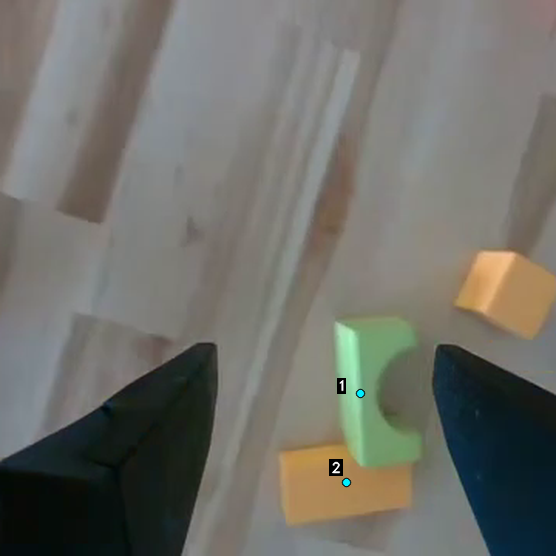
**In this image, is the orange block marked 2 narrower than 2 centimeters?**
No.

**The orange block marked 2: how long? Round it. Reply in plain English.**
6 centimeters, roughly.

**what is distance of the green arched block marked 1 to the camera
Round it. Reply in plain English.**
Around 21 centimeters.

